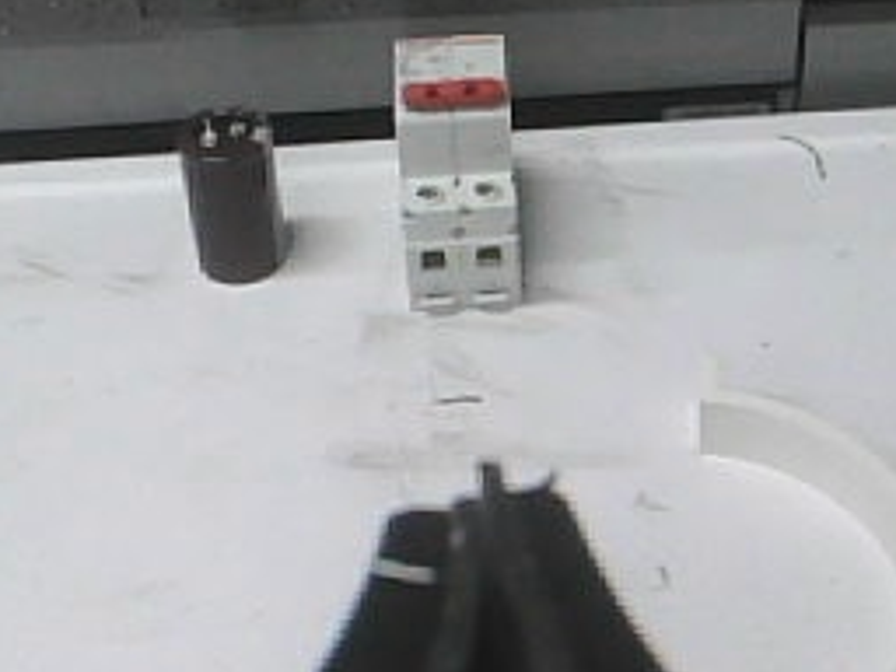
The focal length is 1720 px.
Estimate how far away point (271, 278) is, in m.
0.562
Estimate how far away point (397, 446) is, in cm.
49.9
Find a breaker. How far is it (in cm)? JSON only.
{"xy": [453, 89], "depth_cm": 51.7}
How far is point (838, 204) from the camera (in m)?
0.575
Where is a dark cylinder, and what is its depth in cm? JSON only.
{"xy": [229, 141], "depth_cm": 53.5}
